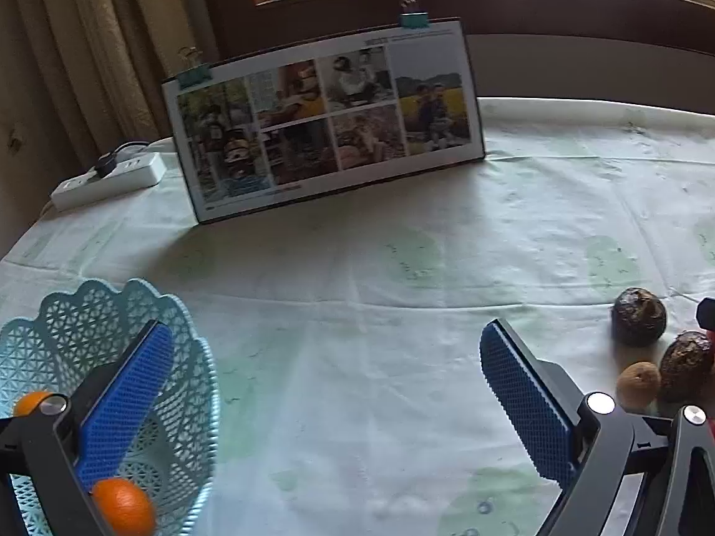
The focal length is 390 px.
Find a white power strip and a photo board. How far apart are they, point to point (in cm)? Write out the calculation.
White power strip: pixel (110, 182), depth ≈ 45.8 cm
Photo board: pixel (322, 119), depth ≈ 34.4 cm
Difference across the image ≈ 28.9 cm
Depth difference = 45.8 - 34.4 = 11.4 cm
Total distance = sqrt(difference across the image^2 + depth difference^2) = sqrt(28.9^2 + 11.4^2) = 31.1 cm
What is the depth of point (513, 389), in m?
0.084
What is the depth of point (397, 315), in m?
0.234
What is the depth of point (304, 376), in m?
0.210
